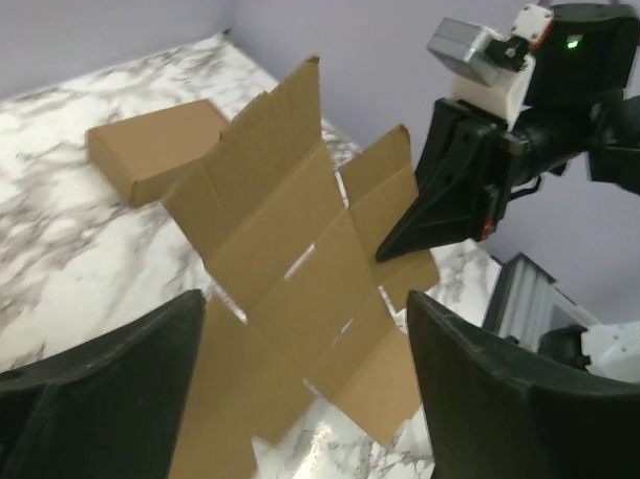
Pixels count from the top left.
Q: Tell me how far into the scene the spot at <272, 136> sits, measured from the camera.
(A) 88 mm
(B) 202 mm
(C) 133 mm
(D) 58 mm
A: (B) 202 mm
Q: Determine whether the spot at <235, 62> is positioned at a distance of less than 360 mm from the camera.
(A) Yes
(B) No
A: (B) No
Q: Find the distance between the spot at <89, 103> and the camera.
(A) 574 mm
(B) 1070 mm
A: (A) 574 mm
Q: What distance separates the spot at <129, 351> from the camera?
(A) 409 mm
(B) 151 mm
(C) 92 mm
(D) 248 mm
A: (C) 92 mm
Q: Where along the depth axis is the spot at <131, 311>, counting from the camera?
(A) 441 mm
(B) 939 mm
(C) 1999 mm
(D) 207 mm
A: (A) 441 mm
Q: Not the pixel distance, the real one: how far is the spot at <129, 351> from the spot at <272, 136>?
(A) 135 mm
(B) 18 mm
(C) 70 mm
(D) 36 mm
A: (A) 135 mm
Q: Could you tell me how far apart the spot at <235, 62> and the spot at <492, 345> really are?
(A) 796 mm
(B) 261 mm
(C) 379 mm
(D) 549 mm
A: (A) 796 mm
Q: From the camera, how far is the spot at <269, 15>?
(A) 374 mm
(B) 179 mm
(C) 1641 mm
(D) 784 mm
A: (D) 784 mm
